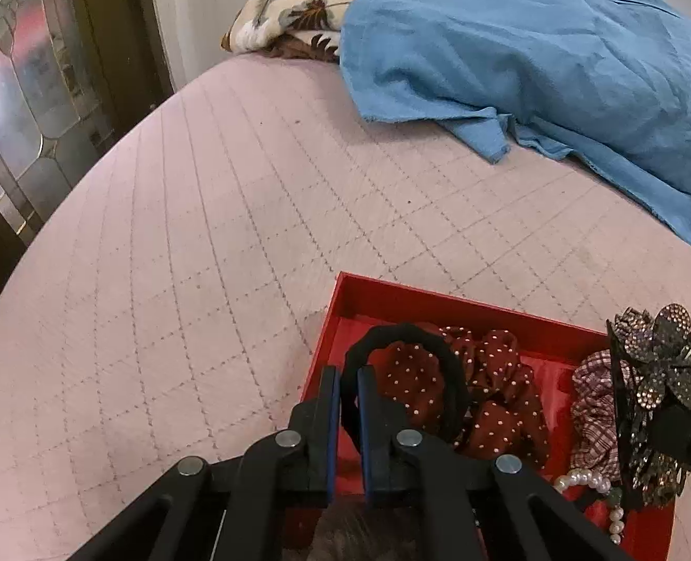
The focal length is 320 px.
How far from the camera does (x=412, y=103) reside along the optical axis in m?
0.318

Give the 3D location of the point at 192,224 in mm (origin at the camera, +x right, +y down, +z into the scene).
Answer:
(-122, -45, 232)

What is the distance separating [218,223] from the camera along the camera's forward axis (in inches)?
9.14

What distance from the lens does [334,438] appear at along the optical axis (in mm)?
79

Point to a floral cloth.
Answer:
(290, 18)

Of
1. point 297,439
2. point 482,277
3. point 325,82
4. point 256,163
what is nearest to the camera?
point 297,439

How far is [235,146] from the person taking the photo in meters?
0.297

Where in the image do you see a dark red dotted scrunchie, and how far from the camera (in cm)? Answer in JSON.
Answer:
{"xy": [503, 402], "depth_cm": 13.0}

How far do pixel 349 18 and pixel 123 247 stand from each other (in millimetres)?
383

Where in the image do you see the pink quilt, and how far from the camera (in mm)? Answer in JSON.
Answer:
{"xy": [171, 257], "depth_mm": 213}

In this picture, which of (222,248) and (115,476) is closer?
(115,476)

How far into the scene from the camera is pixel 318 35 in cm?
35.7

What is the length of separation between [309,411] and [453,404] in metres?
0.059

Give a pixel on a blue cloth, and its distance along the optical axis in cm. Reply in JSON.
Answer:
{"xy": [534, 49], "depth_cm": 25.7}

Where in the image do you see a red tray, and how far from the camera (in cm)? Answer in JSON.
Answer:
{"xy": [352, 290], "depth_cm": 16.5}

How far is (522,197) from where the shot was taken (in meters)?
0.267

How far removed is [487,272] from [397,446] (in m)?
0.171

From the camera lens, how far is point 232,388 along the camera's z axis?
0.159 m

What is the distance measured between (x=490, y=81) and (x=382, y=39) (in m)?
0.142

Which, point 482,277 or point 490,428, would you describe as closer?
point 490,428

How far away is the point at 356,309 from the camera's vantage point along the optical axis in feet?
0.582

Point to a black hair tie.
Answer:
(438, 351)

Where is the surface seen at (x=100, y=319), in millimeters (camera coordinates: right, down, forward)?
(-178, 26, 181)
